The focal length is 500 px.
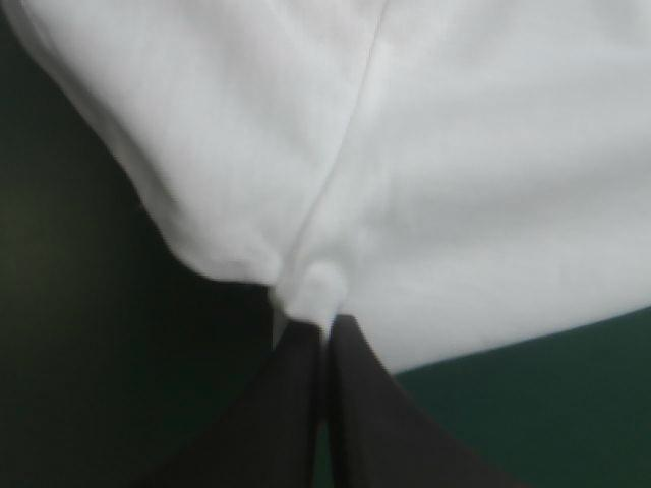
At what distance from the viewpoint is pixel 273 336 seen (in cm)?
15.0

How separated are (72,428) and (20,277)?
4.7 cm

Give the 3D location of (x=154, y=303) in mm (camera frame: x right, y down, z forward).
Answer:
(-49, 25, 148)

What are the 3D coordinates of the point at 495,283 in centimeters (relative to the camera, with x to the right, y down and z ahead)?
(5.4, 2.0, 15.6)

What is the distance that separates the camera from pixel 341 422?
83 millimetres

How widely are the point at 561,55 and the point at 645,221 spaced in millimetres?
60

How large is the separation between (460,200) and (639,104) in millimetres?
67

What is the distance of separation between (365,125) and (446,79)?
0.029m

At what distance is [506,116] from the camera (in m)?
0.155

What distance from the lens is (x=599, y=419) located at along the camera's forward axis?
168 mm

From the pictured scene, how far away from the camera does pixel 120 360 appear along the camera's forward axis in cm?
14.9

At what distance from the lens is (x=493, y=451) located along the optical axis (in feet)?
0.536

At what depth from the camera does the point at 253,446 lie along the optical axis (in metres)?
0.067

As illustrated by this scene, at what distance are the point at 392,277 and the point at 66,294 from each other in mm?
94

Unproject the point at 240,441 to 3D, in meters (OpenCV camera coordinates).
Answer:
(-0.011, 0.030, 0.068)

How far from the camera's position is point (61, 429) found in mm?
149

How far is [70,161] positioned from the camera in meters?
0.140

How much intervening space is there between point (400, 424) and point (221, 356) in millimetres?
90
